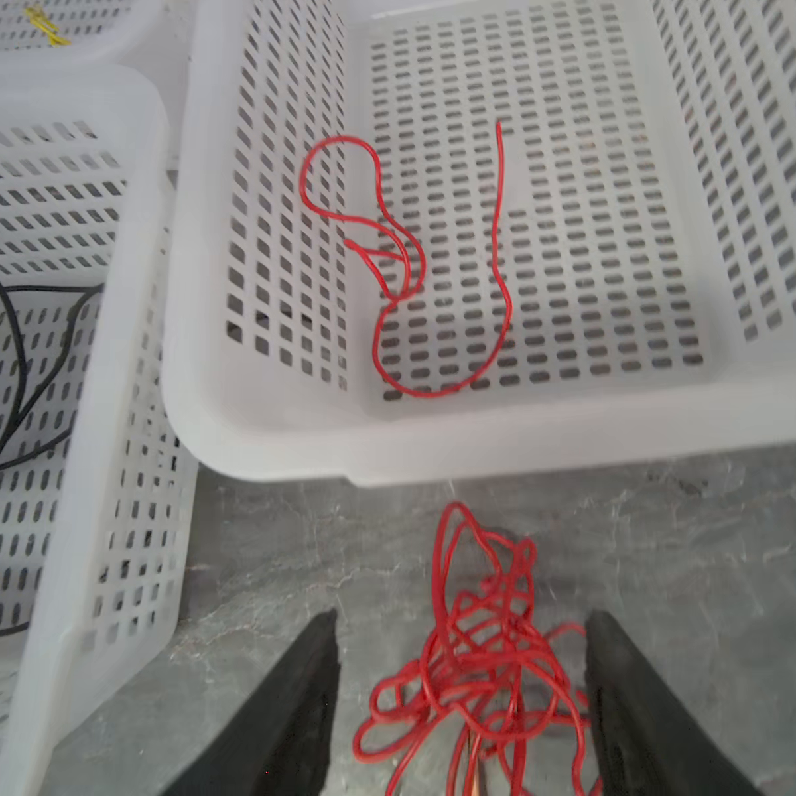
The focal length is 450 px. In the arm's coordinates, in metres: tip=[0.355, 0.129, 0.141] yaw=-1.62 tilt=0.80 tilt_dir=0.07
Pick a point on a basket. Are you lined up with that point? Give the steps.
Basket: at (27, 167)
Going straight down, the gripper lands at: (486, 588)
Gap right in the image: about -0.215 m
Gap up in the image: about 0.180 m
Image right, in the arm's axes = (cos(yaw), sin(yaw)) = (cos(-1.62), sin(-1.62)) = (-0.049, -0.999)
Image up, in the arm's axes = (-sin(yaw), cos(yaw)) = (0.999, -0.049)
Move = gap right * image right + gap up * image up = -0.215 * (-0.049, -0.999) + 0.180 * (0.999, -0.049) = (0.190, 0.206) m
New position = tip + move = (0.355, 0.129) + (0.190, 0.206) = (0.545, 0.335) m
Length of the move = sqrt(0.190^2 + 0.206^2) = 0.280 m
Lined up (within 0.02 m)? 0.280 >= 0.02, so no
